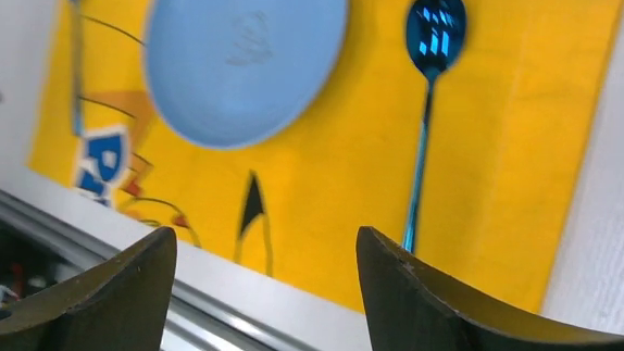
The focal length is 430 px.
**Question:** Which side of the fingers is the spoon near (x=436, y=32) on, and how far over?
[A] right: 10.4 centimeters
[B] left: 10.4 centimeters
**Answer:** A

**Question:** fingertips to the plate near (x=245, y=24), forward component along the gripper's pointing direction only?
[A] 15.1 centimeters
[B] 25.1 centimeters
**Answer:** B

**Question:** Give the depth of the spoon near (x=436, y=32) relative to the camera.
[A] 26.4 centimeters
[B] 13.8 centimeters
[C] 50.3 centimeters
**Answer:** A

**Question:** If I wanted my jaws lined up with the plate near (x=245, y=24), how far would I slide sideways?
[A] left: 2.2 centimeters
[B] right: 2.2 centimeters
**Answer:** A

